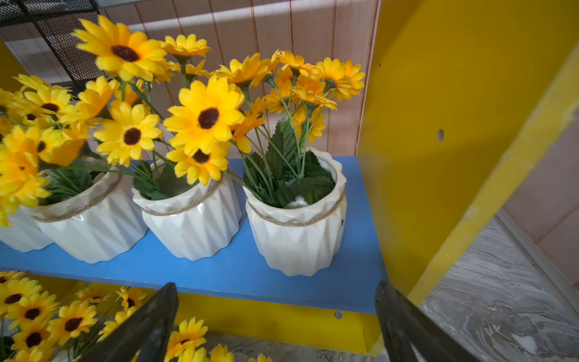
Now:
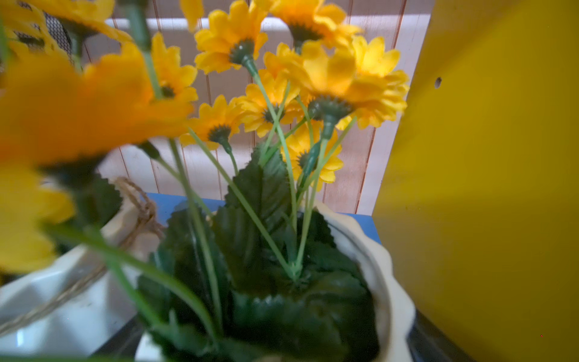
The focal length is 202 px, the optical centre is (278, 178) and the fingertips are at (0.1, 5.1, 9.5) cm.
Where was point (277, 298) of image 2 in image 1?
[293, 180]
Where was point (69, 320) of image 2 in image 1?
[209, 205]
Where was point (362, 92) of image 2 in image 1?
[318, 101]
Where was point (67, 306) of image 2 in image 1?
[208, 198]
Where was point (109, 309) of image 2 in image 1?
[221, 202]
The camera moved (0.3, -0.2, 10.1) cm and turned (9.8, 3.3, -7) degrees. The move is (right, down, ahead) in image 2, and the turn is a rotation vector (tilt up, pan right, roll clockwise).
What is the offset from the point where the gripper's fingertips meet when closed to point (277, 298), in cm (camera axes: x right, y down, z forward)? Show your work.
In image 1: (293, 180)
Lens distortion: small, but non-square pixels can throw off triangulation
Depth ≈ 6.6 cm
Right of the camera ≈ 0.0 cm
Down from the camera ≈ 3.6 cm
Offset = (right, down, depth) − fingertips = (0.0, 3.6, 6.6) − (0.1, 5.1, 9.5) = (-0.1, -1.5, -2.9) cm
Would closing now pinch that exact spot? no
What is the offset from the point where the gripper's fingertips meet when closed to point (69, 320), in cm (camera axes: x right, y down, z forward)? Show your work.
In image 1: (209, 205)
Lens distortion: small
Without the rotation = (209, 205) rotated by (-9.8, -3.3, 7) degrees = (188, 232)
Shift in x = 188 − 69 = 119 px
Pixels from centre = 188 − 278 = -90 px
Depth = (focal length × move right − pixels from centre × move ahead) / shift = (202 × 0.3 − (-90) × 10.1) / 119 = (60.6 − (-909)) / 119 = 969.6 / 119 = 8.1 cm
Right of the camera ≈ -8.3 cm
Down from the camera ≈ 5.3 cm
Offset = (right, down, depth) − fingertips = (-8.3, 5.3, 8.1) − (0.1, 5.1, 9.5) = (-8.4, 0.2, -1.4) cm
Would closing now pinch that exact spot? no
